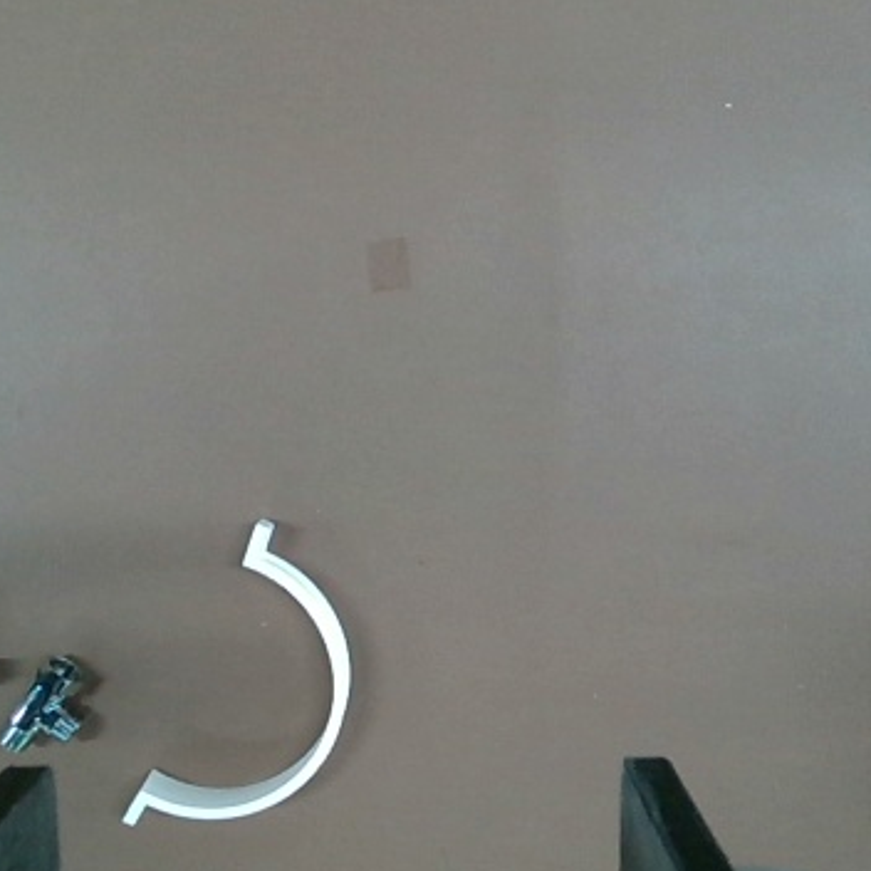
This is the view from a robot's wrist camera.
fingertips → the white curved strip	17.7 inches.
